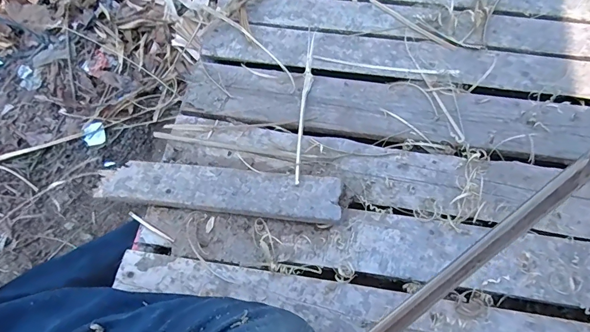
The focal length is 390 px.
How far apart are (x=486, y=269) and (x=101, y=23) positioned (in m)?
1.032

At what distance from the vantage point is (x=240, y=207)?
458mm

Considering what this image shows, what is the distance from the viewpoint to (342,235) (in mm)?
458

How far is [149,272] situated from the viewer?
43.7 cm

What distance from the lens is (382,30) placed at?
0.619 m

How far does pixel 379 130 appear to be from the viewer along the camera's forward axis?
531mm

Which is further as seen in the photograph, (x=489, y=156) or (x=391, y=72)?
(x=391, y=72)

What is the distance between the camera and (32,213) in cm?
81.2

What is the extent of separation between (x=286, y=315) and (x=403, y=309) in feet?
0.331

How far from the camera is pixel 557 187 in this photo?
11.22 inches

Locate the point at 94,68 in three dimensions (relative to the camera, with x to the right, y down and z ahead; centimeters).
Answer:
(-50.0, -24.2, 97.0)

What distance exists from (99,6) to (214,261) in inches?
35.51

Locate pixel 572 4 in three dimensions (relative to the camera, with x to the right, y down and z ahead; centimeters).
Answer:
(46.6, -27.0, 65.3)

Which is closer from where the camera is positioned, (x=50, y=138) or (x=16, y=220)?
(x=16, y=220)

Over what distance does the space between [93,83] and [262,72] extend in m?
0.588

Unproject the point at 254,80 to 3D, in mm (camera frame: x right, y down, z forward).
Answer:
(-59, -125, 569)

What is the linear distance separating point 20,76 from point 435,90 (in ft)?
3.134

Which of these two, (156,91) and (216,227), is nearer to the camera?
(216,227)

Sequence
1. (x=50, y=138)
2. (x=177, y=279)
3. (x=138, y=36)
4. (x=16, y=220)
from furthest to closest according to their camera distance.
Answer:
(x=138, y=36), (x=50, y=138), (x=16, y=220), (x=177, y=279)

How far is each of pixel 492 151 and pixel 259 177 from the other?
0.308 meters

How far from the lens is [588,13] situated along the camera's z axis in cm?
63.8

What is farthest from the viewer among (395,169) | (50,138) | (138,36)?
(138,36)

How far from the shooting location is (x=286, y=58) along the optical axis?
59.1cm
